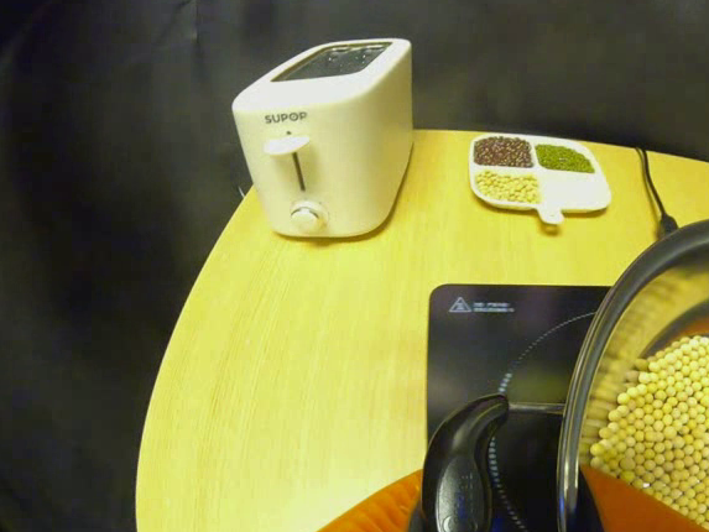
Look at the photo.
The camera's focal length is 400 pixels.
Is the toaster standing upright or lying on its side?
Standing upright
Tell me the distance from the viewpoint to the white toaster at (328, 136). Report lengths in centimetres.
28.9
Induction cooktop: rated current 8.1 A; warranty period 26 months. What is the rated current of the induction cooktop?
8.1 A
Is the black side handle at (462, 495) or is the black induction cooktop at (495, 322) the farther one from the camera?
black induction cooktop
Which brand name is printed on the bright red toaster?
The toaster is white, marked SUPOR.
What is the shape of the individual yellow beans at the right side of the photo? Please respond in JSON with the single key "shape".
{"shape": "round"}
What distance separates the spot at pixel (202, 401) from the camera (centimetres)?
28.3
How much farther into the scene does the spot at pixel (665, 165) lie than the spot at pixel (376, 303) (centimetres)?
8.2
